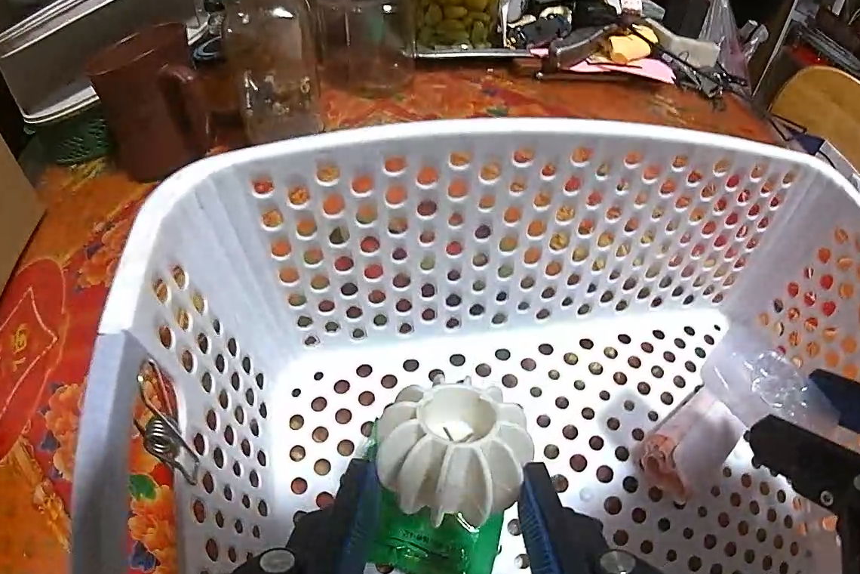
In a camera coordinate system whose z axis points into the scene, would the green packet @ [437, 550] sit at a lower z than the white ribbed ball?
Options: no | yes
no
If the brown mug and the white ribbed ball were lined up directly in front of the lens without changing how far each is from it, which would stay fully visible, the white ribbed ball or the brown mug?
Options: the brown mug | the white ribbed ball
the white ribbed ball
If this photo were flipped upside down, would the green packet @ [437, 550] appear below the brown mug?
Options: yes | no
no
Would 'it's to the right of the green packet @ [437, 550]' be a correct hint for locating the brown mug in this photo?
Options: yes | no
no
If a push sent the brown mug sliding toward the green packet @ [437, 550], which direction would it head from the camera's viewpoint, left or right?
Options: right | left
right
